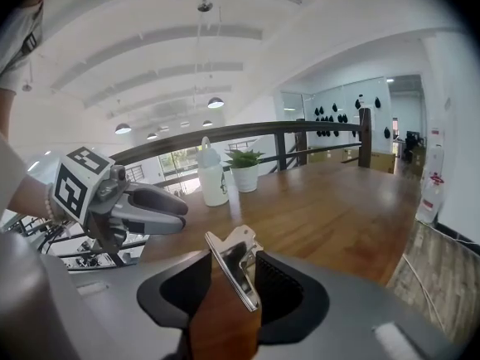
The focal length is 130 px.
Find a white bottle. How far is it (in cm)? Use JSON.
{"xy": [212, 180], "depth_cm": 37.4}
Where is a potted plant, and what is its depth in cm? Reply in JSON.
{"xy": [244, 163], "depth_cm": 42.3}
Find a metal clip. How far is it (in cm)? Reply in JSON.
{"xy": [234, 254], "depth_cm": 18.8}
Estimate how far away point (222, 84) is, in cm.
386.8
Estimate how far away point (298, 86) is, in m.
2.82
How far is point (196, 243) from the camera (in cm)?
25.6
